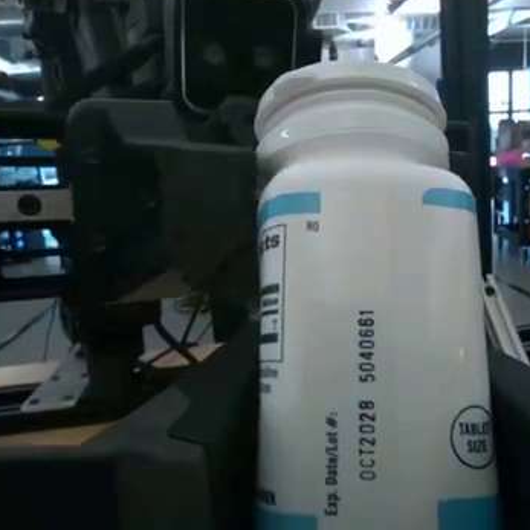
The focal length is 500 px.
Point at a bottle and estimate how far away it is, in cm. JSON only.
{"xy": [378, 460], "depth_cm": 7.1}
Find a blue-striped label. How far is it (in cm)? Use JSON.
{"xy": [298, 202], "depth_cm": 8.1}
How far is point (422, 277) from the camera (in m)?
0.076
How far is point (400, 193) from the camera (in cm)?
7.8
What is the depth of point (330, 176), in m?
0.080
